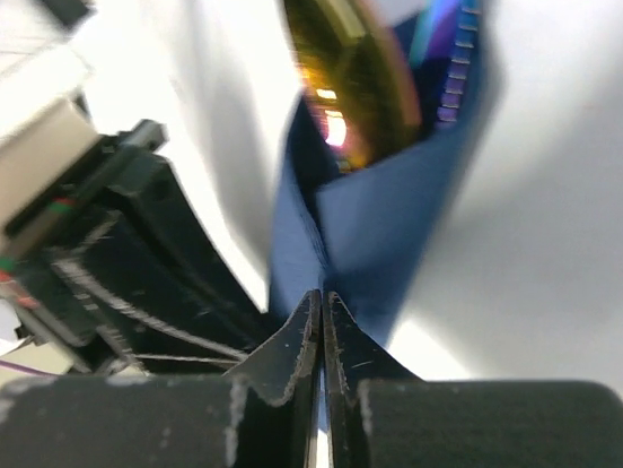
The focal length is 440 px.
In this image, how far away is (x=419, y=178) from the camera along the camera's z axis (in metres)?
0.11

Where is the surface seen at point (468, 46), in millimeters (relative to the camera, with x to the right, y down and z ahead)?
(32, -38, 89)

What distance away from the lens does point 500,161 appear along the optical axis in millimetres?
96

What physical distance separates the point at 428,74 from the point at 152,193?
0.341 ft

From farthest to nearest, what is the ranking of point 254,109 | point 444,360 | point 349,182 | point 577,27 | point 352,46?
point 254,109, point 444,360, point 349,182, point 352,46, point 577,27

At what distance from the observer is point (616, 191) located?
79 mm

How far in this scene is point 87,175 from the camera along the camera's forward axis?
6.08 inches

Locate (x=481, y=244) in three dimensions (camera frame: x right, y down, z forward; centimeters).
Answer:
(4.3, 0.3, 11.0)

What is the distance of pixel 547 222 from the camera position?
9.3 cm

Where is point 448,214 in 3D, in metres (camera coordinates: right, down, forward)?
(0.036, -0.005, 0.115)

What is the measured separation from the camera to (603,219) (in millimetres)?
83

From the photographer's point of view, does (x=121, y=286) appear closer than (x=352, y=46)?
No

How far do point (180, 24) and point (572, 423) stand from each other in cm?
20.5

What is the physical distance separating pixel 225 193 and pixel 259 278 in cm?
4.9

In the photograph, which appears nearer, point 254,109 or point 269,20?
point 269,20

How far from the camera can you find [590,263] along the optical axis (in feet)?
0.29

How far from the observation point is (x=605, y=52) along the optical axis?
0.237 feet

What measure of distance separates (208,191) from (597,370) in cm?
20.1

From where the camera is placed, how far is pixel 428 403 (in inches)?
1.27

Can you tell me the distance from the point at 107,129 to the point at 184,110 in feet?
0.59

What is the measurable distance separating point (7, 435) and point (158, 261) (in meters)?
0.14

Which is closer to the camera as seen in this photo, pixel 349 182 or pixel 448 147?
pixel 448 147

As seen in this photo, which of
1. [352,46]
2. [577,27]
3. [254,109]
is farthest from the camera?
[254,109]
